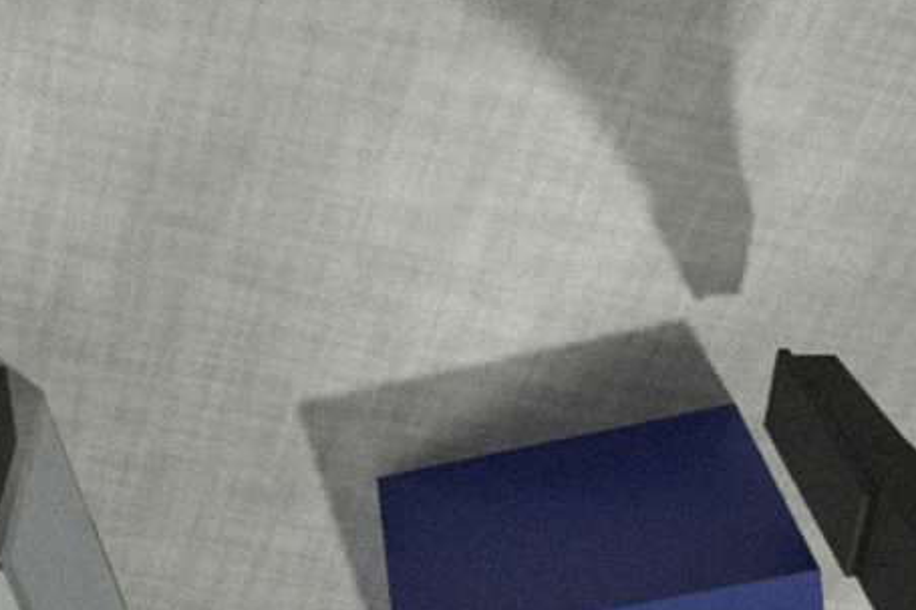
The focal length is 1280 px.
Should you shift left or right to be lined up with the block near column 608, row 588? right
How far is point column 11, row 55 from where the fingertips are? approx. 5 centimeters
